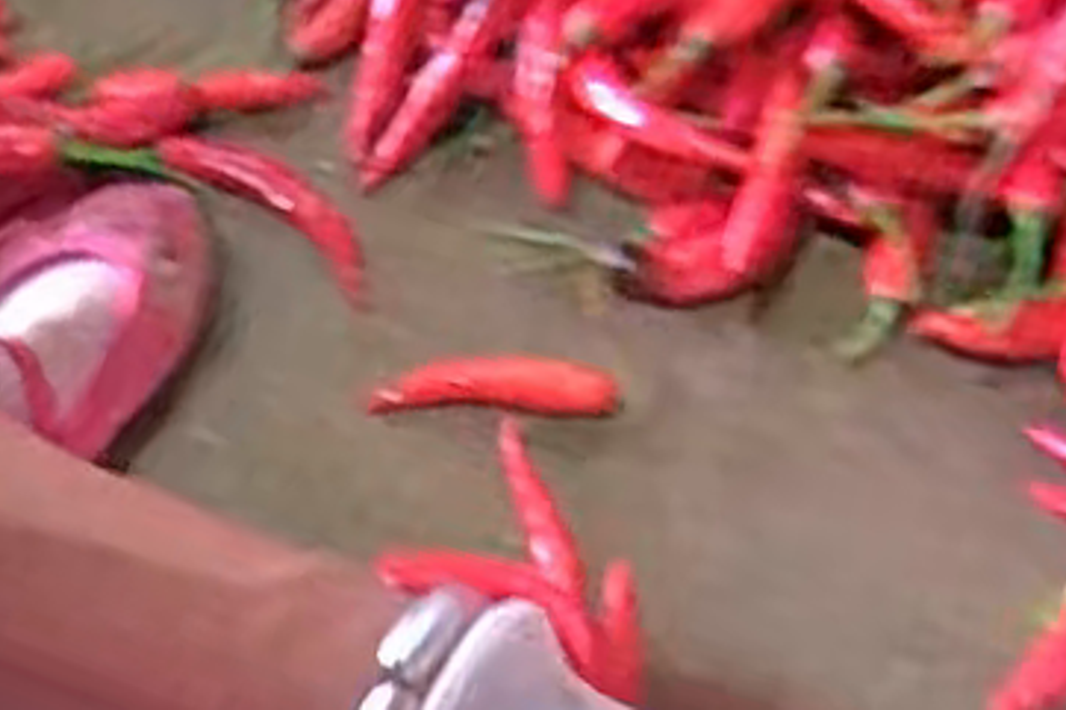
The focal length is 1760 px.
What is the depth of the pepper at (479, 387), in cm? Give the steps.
Opposite edges: (371, 392), (621, 397)
Real span ≈ 10.4 cm
Span in the image = sqrt((621 - 371)^2 + (397 - 392)^2) = 250 px
Distance = focal length * real span / span in the image = 1760 * 10.4 / 250 = 73.2 cm
